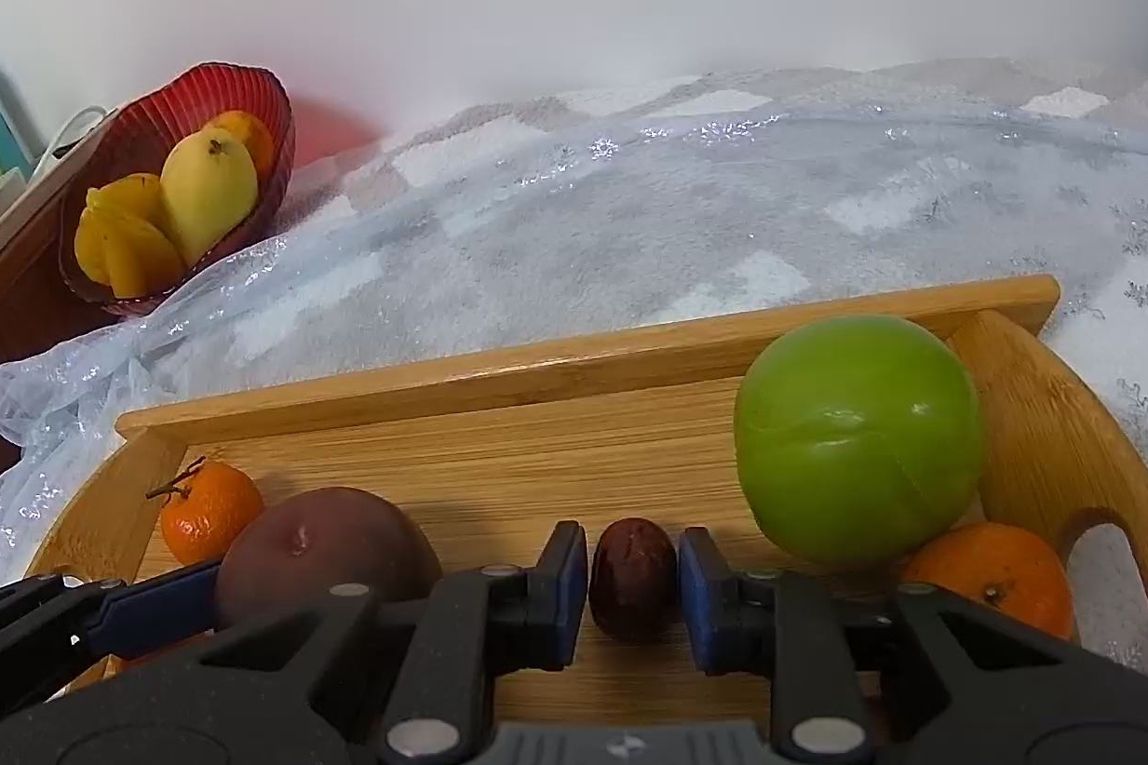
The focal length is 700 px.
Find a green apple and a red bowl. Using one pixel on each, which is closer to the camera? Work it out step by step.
Green apple: at (857, 413), depth ≈ 13.2 cm
Red bowl: at (137, 140), depth ≈ 45.0 cm
Comparison: 13.2 < 45.0
Closer: green apple
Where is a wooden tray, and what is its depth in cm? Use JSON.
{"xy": [499, 443], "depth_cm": 22.0}
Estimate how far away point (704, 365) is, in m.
0.213
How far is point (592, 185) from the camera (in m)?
0.348
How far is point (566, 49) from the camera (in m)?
0.488
